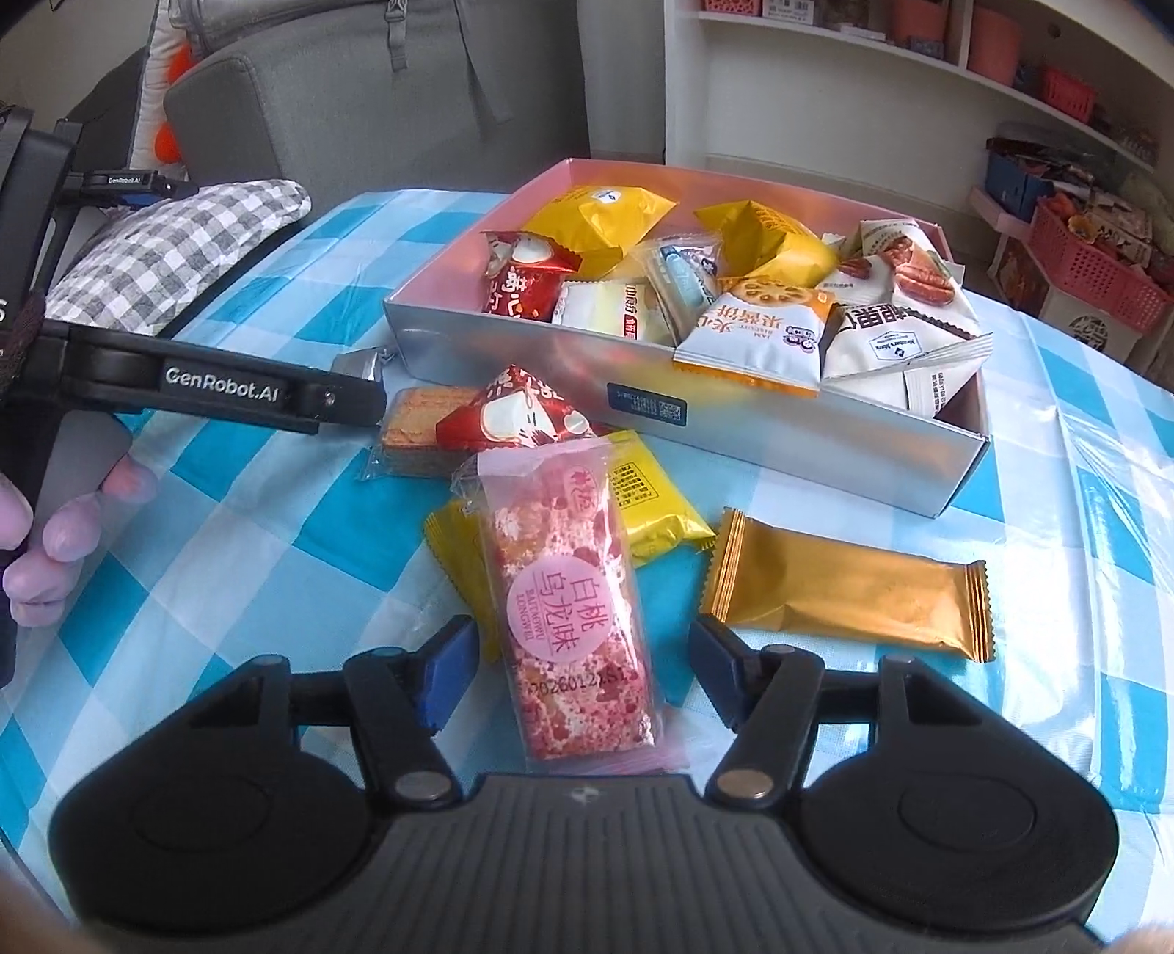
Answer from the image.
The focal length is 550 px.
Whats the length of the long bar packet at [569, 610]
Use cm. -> 8.7
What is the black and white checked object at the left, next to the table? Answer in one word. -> Cushion
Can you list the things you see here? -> There are packaged snacks on a checked tablecloth, an open box holding more snacks, black gripper parts, a hand, a checked cushion, a grey seat and shelves with baskets.
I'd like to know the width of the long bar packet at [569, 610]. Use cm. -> 3.7
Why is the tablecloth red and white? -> It's actually blue and white.
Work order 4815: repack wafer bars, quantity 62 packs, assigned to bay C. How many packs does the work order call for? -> The work order calls for 62 packs.
